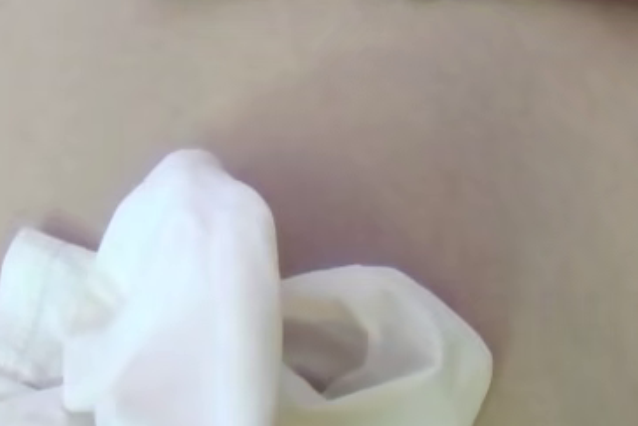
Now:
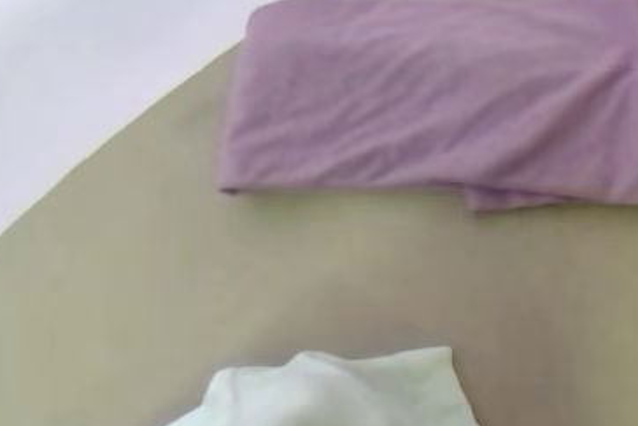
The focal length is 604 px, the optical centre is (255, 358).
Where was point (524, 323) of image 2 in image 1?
[464, 101]
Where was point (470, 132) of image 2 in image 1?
out of view
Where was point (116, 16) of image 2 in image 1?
out of view
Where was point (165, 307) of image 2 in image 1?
[73, 96]
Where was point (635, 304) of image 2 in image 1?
[588, 93]
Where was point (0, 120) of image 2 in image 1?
out of view
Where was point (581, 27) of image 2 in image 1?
out of view
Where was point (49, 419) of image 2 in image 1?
out of view
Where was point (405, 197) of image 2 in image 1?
out of view
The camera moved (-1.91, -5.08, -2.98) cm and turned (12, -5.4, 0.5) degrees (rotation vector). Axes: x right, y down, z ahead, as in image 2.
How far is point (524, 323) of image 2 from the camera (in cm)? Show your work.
In image 1: (464, 101)
Lens distortion: too large to triangulate
Depth ≈ 30.1 cm
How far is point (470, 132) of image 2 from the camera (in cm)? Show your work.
In image 1: out of view, so can't triangulate
Depth ≈ 30.9 cm
